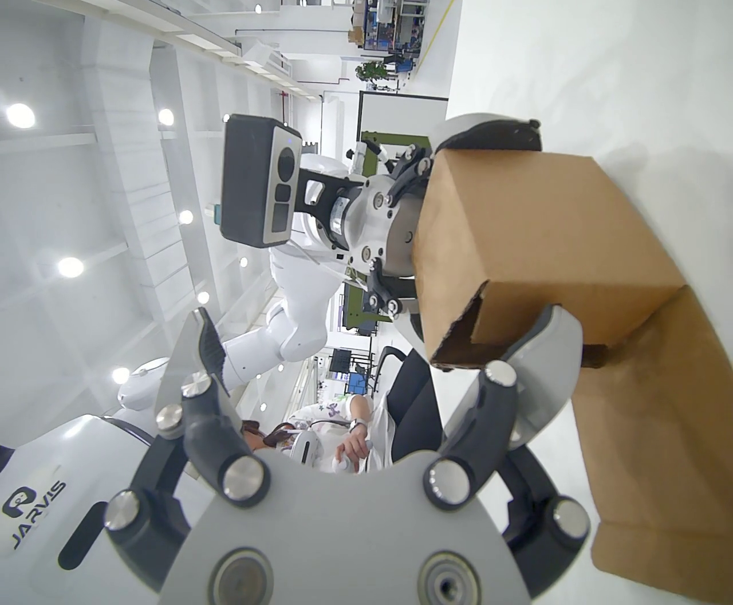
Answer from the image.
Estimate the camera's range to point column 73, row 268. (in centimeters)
329.4 cm
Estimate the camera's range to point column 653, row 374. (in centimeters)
9.6 cm
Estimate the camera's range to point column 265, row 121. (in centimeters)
12.9 cm
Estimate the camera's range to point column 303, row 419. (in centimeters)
97.4 cm
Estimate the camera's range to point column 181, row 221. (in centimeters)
471.8 cm
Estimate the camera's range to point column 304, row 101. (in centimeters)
604.8 cm
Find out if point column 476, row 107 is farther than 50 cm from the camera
No
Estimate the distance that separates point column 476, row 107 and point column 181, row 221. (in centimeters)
560.0 cm
